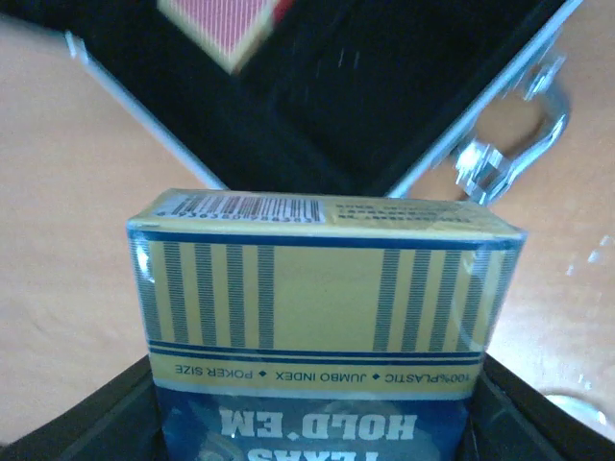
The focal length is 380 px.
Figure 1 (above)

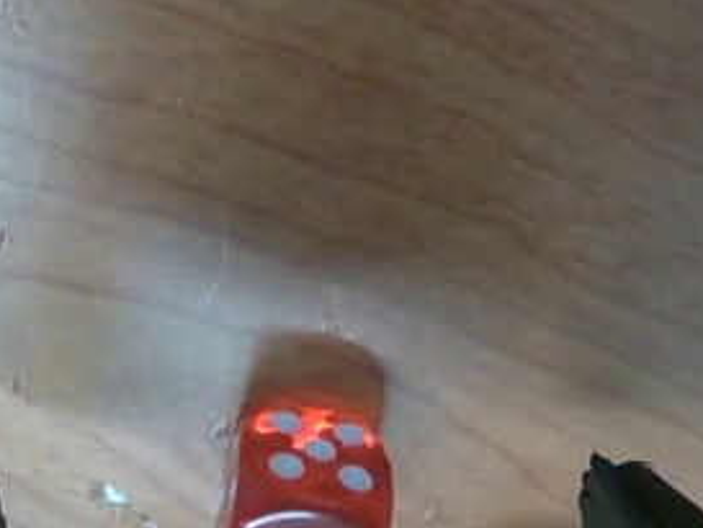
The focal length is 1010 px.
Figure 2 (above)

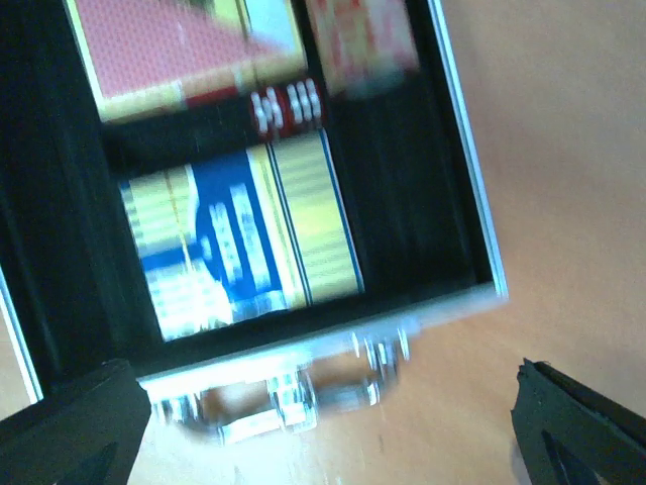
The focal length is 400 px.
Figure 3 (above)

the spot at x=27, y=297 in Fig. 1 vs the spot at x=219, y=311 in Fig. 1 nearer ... spot at x=219, y=311 in Fig. 1
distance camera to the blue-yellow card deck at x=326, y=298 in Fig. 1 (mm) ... 66
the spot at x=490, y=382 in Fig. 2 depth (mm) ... 111
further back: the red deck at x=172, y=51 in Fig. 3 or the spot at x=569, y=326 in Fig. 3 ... spot at x=569, y=326 in Fig. 3
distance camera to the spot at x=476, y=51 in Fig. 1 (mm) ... 182
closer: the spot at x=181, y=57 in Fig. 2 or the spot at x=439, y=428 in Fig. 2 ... spot at x=181, y=57 in Fig. 2
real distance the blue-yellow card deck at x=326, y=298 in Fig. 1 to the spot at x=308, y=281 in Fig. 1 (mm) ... 4
